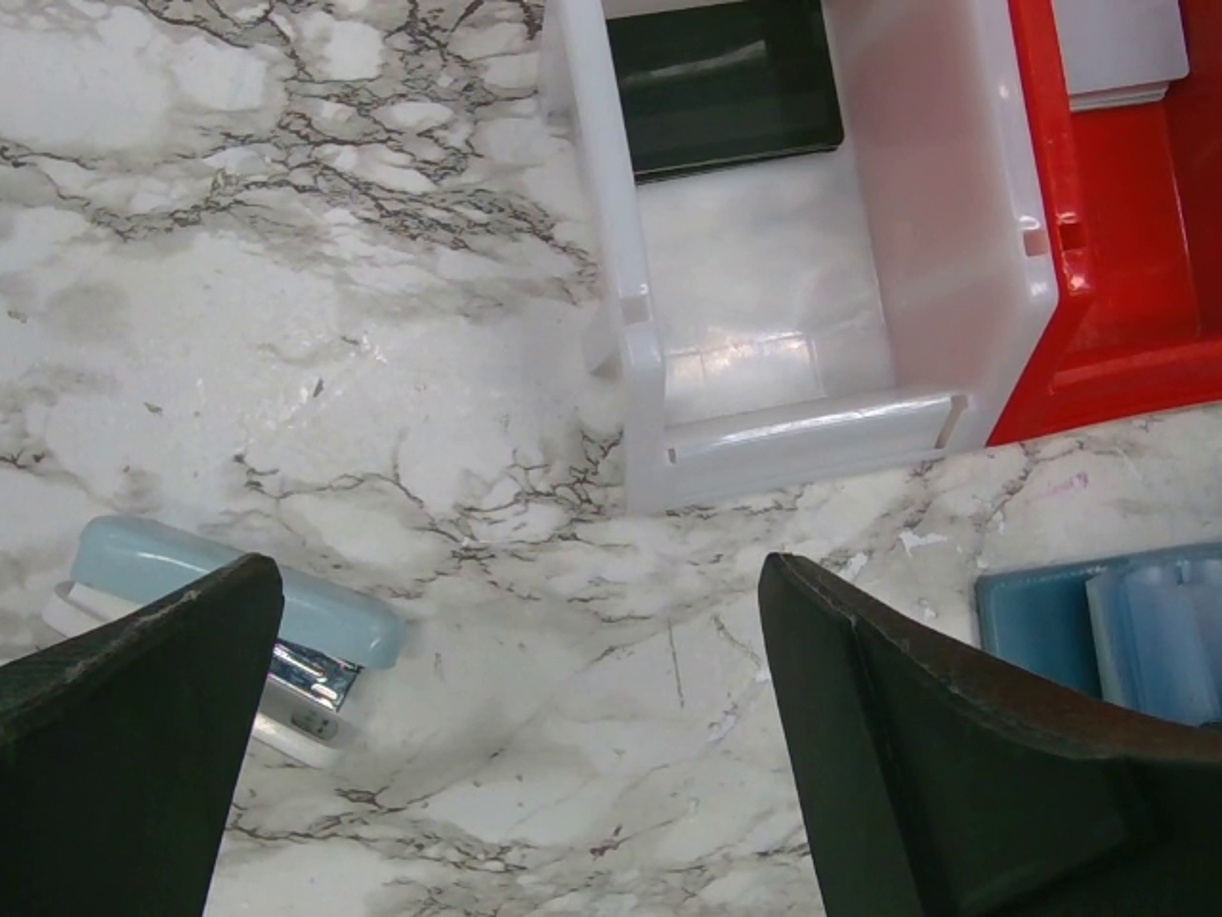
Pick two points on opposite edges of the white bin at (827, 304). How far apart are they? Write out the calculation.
Actual size ≈ 12.0 cm
Opposite edges: (600, 256), (1037, 184)
Size in pixels = √((1037 - 600)² + (256 - 184)²) = 443 px
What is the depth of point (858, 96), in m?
0.284
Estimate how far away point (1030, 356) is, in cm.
23.6
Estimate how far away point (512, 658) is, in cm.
28.8
